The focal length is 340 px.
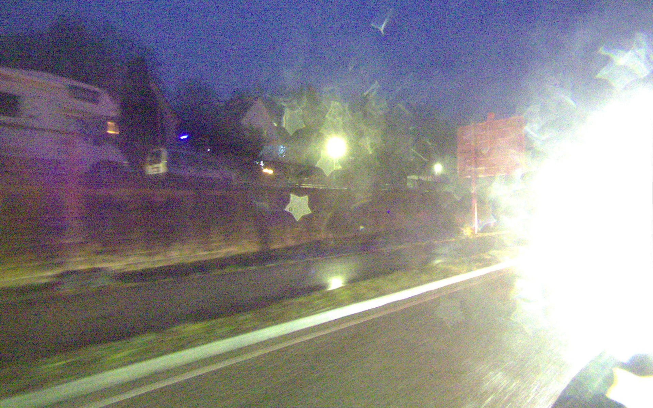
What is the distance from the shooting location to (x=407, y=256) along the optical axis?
8924 mm

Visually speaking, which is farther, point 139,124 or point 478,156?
point 139,124

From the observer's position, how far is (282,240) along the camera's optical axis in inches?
524

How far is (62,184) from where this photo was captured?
7.24m

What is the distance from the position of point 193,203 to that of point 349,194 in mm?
10063

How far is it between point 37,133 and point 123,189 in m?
2.83

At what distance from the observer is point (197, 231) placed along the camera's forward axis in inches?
395

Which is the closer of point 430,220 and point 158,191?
point 158,191

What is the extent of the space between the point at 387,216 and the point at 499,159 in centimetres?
841

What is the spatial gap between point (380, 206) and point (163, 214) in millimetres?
14912

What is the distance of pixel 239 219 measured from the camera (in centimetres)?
1152

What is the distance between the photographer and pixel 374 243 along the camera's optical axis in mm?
13533

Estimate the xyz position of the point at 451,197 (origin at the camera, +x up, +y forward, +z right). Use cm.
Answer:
(34, 3794, 1454)

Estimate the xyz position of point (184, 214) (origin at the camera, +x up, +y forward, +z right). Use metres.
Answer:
(-0.40, 9.74, -3.97)

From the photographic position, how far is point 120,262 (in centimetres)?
814

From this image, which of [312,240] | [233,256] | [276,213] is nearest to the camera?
[233,256]

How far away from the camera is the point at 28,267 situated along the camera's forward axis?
21.8 ft

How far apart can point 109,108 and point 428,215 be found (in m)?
25.7

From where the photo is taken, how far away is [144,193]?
28.9ft

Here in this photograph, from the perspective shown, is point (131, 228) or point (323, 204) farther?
point (323, 204)

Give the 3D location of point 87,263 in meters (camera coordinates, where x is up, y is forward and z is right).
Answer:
(-1.35, 7.51, -5.22)

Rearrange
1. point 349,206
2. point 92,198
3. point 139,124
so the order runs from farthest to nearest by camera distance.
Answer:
1. point 139,124
2. point 349,206
3. point 92,198

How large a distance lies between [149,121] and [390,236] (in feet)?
81.6
